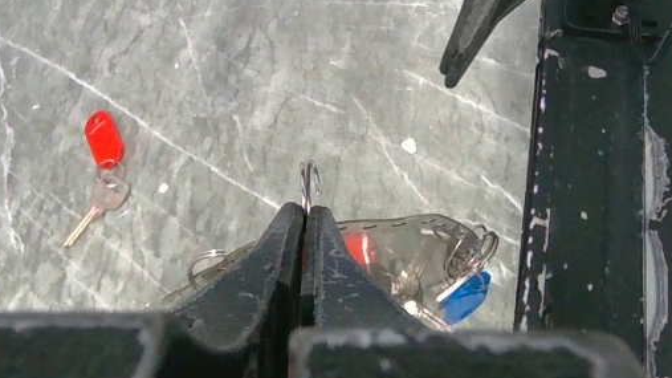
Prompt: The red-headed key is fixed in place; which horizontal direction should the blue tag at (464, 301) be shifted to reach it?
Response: left

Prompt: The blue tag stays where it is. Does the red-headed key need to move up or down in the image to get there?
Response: down

